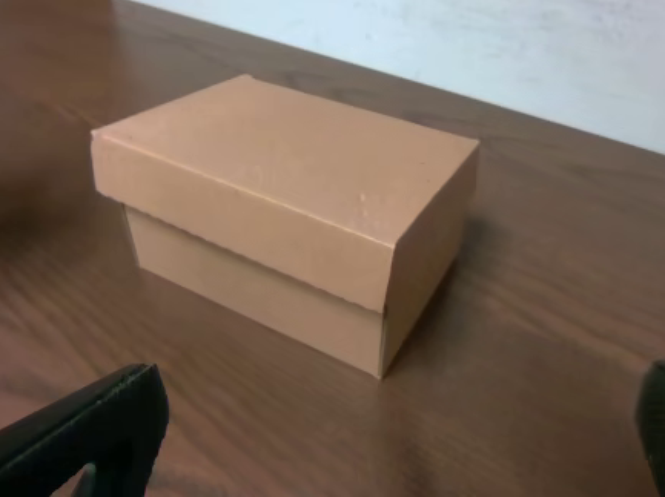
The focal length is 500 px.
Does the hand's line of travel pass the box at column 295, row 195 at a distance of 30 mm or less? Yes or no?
No.
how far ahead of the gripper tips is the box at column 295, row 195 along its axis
162 mm.
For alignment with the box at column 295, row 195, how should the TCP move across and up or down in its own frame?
Left by 53 mm, then down by 23 mm.
